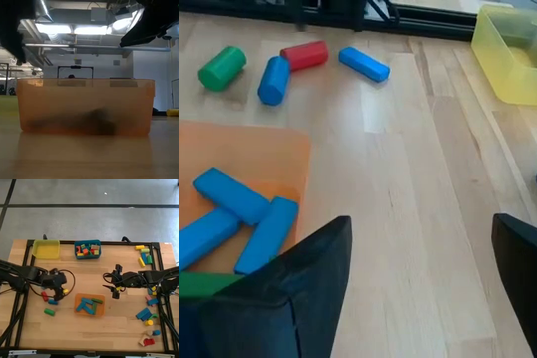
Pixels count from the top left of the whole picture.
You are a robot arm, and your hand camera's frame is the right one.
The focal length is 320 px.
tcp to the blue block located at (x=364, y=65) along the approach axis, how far 38.4 cm
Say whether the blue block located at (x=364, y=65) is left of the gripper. yes
